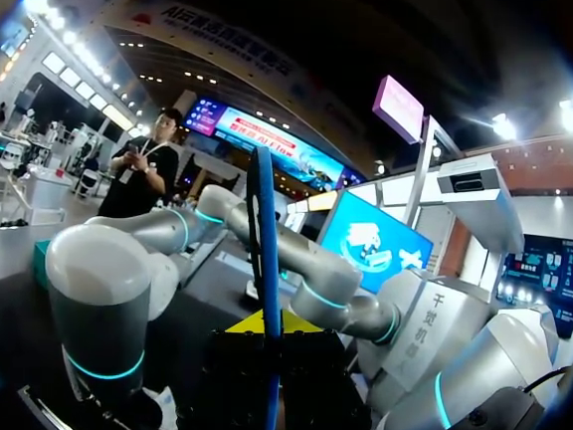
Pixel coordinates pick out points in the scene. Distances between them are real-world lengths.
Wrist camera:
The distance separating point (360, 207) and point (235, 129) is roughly 616 centimetres.
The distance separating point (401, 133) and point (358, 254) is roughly 144 centimetres.
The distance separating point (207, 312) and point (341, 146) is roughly 547 centimetres.
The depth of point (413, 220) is 191 centimetres.
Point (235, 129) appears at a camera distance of 661 centimetres.
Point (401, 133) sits 196 centimetres from the camera.
